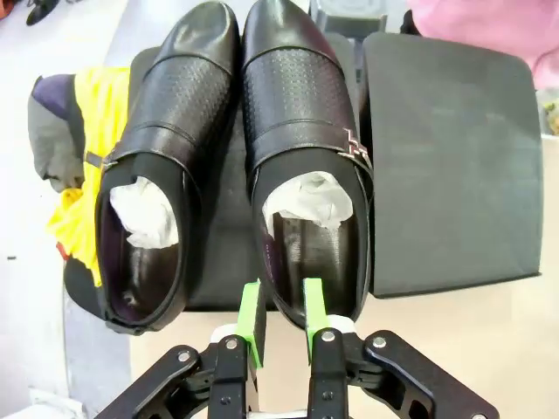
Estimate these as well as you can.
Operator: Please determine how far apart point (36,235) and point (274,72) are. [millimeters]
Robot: roughly 1689 mm
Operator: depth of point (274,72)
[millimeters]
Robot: roughly 210 mm
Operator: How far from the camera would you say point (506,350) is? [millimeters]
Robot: roughly 316 mm
